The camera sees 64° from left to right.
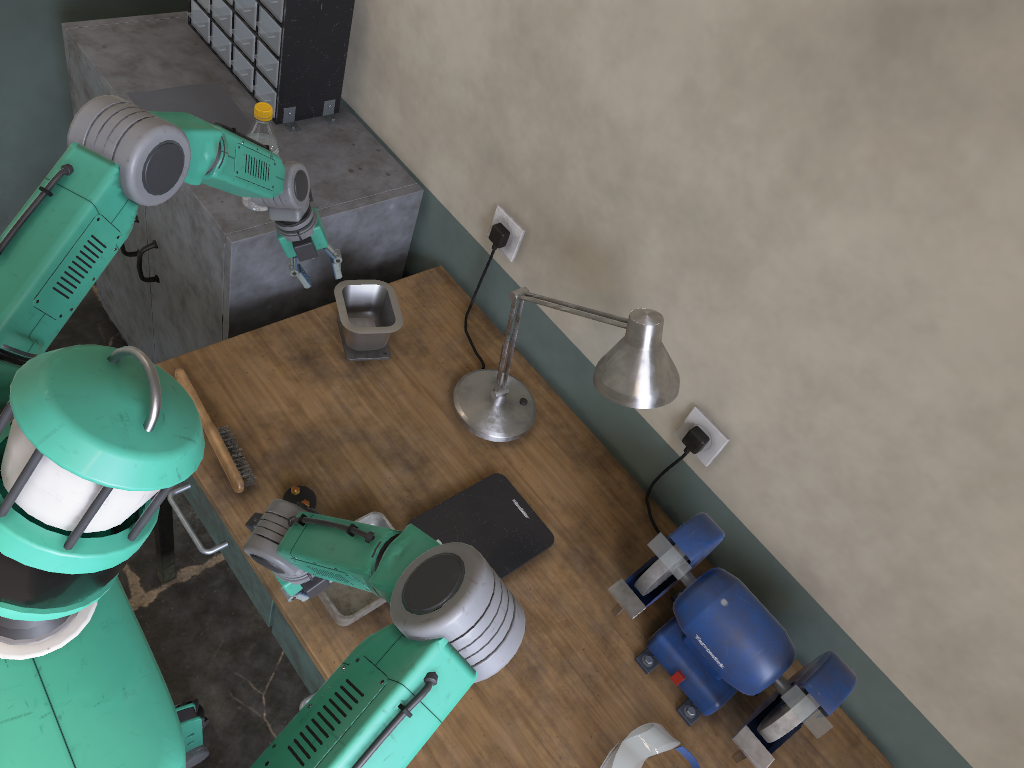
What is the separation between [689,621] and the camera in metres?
1.27

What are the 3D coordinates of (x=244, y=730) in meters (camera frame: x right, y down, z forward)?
(-0.602, 0.780, 1.834)

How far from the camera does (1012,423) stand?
1.03 metres

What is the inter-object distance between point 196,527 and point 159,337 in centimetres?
49.7

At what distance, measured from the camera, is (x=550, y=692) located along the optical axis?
50.20 inches

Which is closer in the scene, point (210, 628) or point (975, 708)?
point (975, 708)

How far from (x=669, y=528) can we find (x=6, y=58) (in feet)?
6.07

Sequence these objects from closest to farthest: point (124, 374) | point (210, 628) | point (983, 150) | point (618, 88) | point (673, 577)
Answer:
point (124, 374), point (983, 150), point (618, 88), point (673, 577), point (210, 628)

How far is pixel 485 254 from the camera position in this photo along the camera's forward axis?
67.44 inches

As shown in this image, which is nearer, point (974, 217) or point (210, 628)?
point (974, 217)

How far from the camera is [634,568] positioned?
4.800 ft

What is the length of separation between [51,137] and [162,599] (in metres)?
1.23

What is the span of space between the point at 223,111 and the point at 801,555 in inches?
57.35

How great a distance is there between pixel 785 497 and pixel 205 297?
1222 mm

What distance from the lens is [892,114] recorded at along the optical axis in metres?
1.01

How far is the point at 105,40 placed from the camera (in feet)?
5.86

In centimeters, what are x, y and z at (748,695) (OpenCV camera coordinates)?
(39.7, 52.3, 136.9)

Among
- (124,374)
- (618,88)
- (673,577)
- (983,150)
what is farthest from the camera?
(673,577)

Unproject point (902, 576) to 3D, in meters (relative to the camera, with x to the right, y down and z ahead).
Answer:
(0.592, 0.292, 1.237)

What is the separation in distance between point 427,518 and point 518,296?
1.346 feet

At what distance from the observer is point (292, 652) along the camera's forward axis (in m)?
1.30

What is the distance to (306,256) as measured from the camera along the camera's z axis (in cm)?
134.2

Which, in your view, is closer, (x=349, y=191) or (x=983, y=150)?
(x=983, y=150)
